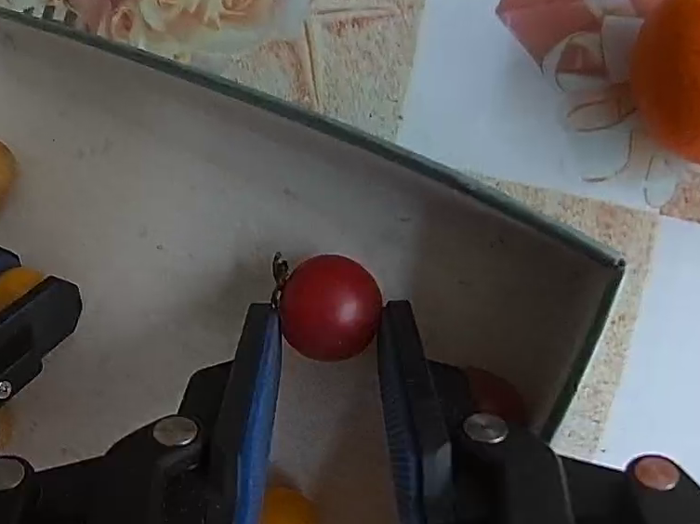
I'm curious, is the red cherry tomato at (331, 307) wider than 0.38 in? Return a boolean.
True
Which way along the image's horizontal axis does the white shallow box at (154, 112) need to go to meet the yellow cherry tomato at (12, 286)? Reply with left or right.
Left.
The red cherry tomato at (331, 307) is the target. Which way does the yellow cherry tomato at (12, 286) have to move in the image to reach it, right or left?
Right.
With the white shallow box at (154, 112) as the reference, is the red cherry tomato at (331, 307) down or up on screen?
Down.
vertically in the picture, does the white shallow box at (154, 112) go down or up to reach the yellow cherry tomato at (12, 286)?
Down.
